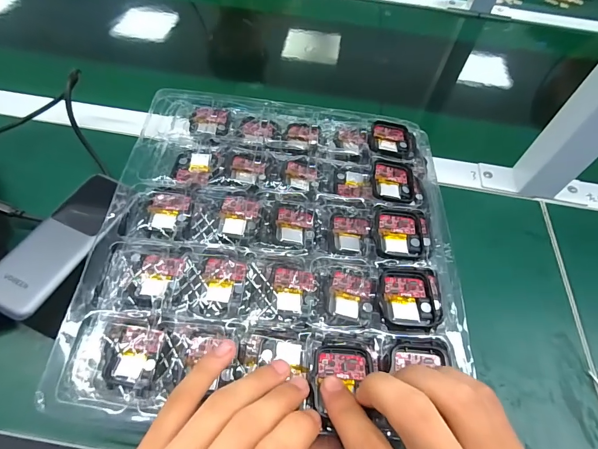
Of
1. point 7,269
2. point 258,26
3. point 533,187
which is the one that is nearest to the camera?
point 7,269

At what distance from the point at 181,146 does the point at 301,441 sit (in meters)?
0.266

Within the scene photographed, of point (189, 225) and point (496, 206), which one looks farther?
point (496, 206)

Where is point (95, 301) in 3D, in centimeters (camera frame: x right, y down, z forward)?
(-14.1, 5.3, 24.0)

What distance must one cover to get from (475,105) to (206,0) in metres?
0.909

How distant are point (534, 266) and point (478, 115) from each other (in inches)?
19.84

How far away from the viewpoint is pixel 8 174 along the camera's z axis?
0.383 metres

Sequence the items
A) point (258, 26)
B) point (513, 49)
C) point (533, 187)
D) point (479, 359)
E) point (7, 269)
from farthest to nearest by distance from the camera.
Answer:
point (258, 26) > point (513, 49) > point (533, 187) > point (479, 359) > point (7, 269)

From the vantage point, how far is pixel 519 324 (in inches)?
12.37

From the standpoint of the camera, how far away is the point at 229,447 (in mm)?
167

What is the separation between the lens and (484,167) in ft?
1.358

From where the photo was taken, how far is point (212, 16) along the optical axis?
1165 millimetres

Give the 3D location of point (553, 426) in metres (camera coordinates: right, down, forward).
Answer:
(0.196, 0.156, 0.269)

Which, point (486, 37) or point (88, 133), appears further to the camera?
point (486, 37)

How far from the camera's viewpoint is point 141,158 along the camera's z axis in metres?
0.306

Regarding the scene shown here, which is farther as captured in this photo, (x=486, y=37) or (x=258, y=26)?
(x=258, y=26)

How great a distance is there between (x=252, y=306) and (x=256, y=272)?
1.04 inches

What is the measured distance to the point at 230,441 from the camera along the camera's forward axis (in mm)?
169

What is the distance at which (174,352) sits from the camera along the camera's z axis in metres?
0.226

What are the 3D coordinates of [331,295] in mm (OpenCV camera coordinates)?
(24, 52, 257)

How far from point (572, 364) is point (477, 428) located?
0.203m

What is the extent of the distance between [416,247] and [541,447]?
0.573 feet

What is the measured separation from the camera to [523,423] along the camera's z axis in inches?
10.60
